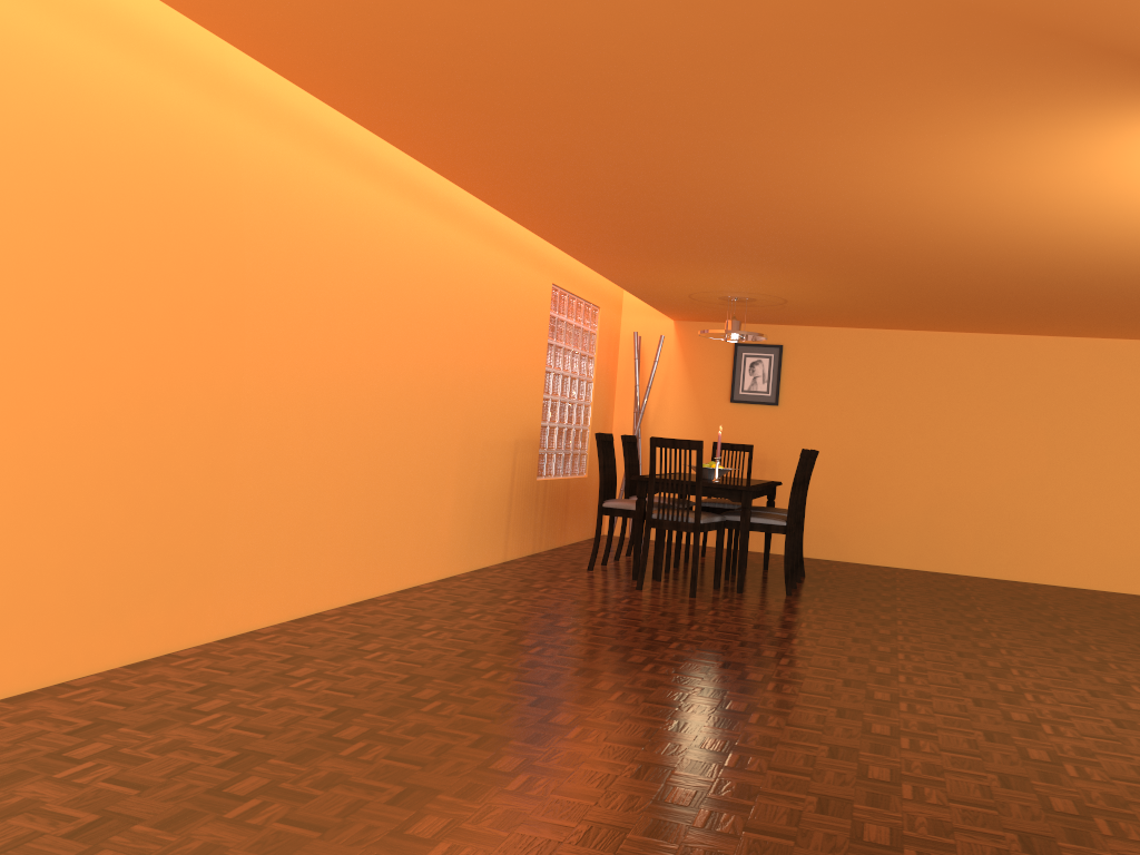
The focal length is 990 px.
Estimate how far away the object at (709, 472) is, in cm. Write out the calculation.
Endpoints: (688, 468), (732, 473)
True size ≈ 26.9 cm
Apparent size = sqrt((732 - 688)^2 + (473 - 468)^2) = 44 px
Distance = focal length * true size / apparent size = 990 * 26.9 / 44 = 605.2 cm
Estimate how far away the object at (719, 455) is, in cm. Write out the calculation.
Endpoints: (721, 427), (717, 478)
True size ≈ 32.0 cm
Apparent size = sqrt((721 - 717)^2 + (478 - 427)^2) = 51 px
Distance = focal length * true size / apparent size = 990 * 32.0 / 51 = 621.2 cm
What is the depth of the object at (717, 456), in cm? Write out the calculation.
Endpoints: (719, 425), (716, 480)
True size ≈ 31.4 cm
Apparent size = sqrt((719 - 716)^2 + (480 - 425)^2) = 55 px
Distance = focal length * true size / apparent size = 990 * 31.4 / 55 = 565.2 cm
